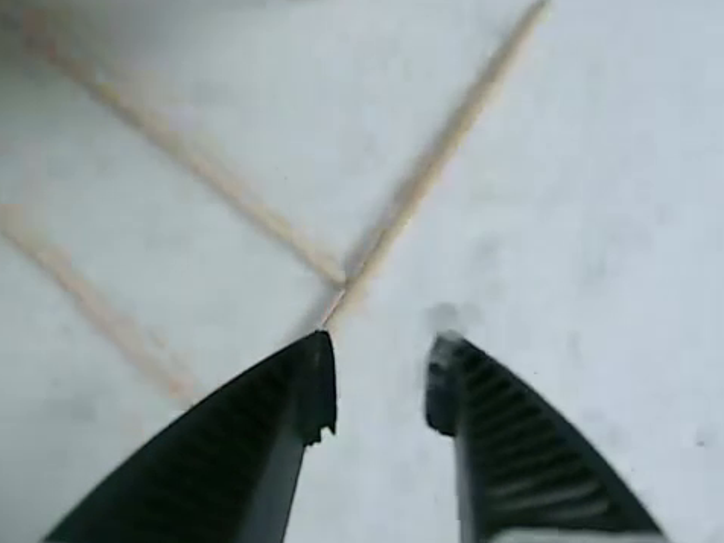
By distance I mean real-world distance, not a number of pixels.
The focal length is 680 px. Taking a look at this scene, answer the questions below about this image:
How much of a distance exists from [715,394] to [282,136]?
18.8cm

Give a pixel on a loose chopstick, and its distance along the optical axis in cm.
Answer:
(441, 161), 24.6 cm

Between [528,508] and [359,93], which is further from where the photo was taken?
[359,93]

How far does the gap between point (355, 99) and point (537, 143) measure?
0.224 ft

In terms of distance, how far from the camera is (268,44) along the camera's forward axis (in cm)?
24.1

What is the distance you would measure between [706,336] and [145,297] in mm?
206

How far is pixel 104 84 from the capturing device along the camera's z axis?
23.8 cm

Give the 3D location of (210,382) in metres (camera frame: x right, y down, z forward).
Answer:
(-0.054, 0.039, 0.247)

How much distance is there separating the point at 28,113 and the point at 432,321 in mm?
158

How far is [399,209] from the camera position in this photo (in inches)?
9.63

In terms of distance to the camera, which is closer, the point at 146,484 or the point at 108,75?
the point at 146,484

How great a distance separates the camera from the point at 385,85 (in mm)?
244

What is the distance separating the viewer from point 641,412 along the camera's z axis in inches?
10.16

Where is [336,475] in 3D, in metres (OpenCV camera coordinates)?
(-0.009, 0.074, 0.250)

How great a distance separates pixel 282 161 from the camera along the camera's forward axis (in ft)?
0.797

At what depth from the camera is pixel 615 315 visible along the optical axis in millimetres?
254

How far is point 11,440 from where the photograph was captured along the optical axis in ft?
0.798

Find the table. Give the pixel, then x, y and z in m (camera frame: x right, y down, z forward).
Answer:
(666, 192), at (0.113, -0.029, 0.252)
